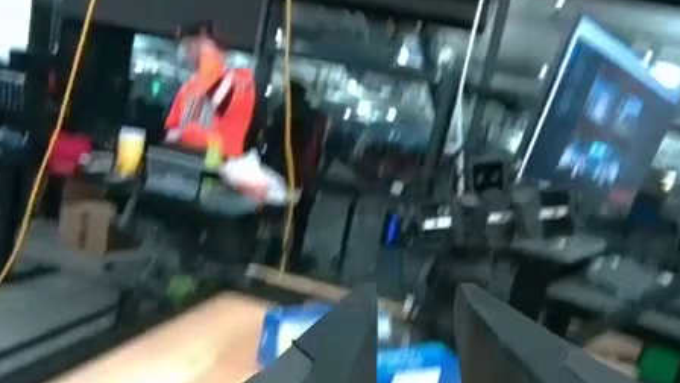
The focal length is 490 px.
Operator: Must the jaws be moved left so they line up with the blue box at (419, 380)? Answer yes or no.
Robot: no
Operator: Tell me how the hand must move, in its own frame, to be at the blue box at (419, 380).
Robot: 4.2 cm to the right, then 27.6 cm down, then 33.5 cm forward
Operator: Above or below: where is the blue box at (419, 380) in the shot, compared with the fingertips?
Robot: below
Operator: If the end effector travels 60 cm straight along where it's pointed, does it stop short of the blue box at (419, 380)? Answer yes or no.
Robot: no
